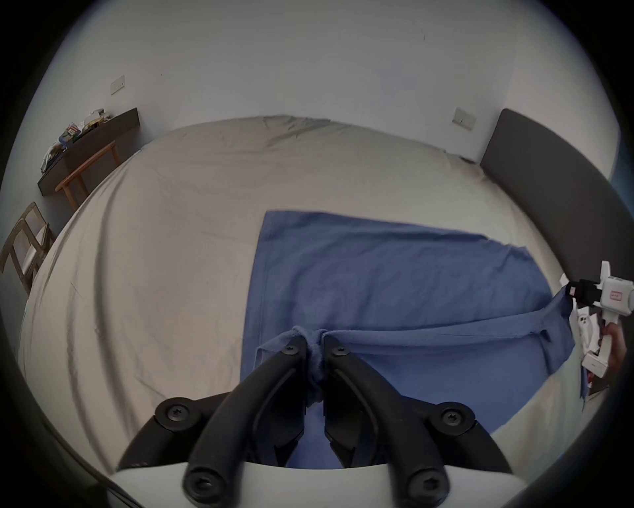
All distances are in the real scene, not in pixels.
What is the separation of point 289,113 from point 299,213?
82.7cm

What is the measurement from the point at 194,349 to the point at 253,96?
1.073 meters

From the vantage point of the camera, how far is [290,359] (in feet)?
0.261

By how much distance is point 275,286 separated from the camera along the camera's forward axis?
0.208 m

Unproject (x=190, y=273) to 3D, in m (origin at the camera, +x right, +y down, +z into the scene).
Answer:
(-0.164, 0.024, 0.208)

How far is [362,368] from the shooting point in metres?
0.072

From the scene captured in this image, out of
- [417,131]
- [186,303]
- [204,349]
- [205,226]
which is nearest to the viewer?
[204,349]

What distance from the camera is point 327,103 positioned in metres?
0.741

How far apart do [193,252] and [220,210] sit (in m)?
0.094

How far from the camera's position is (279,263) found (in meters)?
0.231

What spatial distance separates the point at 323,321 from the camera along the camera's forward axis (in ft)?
0.613

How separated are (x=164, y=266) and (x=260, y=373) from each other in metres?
0.238

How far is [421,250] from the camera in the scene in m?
0.272

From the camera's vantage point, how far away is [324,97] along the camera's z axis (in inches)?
28.22

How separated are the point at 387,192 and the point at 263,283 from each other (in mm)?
323

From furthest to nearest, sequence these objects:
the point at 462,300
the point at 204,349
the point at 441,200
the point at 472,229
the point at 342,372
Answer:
the point at 441,200, the point at 472,229, the point at 462,300, the point at 204,349, the point at 342,372

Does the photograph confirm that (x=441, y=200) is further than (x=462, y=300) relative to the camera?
Yes

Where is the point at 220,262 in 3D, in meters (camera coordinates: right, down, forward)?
(-0.125, 0.010, 0.224)

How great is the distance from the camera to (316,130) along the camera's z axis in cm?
65.5

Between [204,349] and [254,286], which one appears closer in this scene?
[204,349]

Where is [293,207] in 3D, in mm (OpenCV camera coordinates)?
(-40, -81, 309)

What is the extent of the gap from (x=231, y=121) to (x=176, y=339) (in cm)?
99.6

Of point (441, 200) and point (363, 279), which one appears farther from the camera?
point (441, 200)
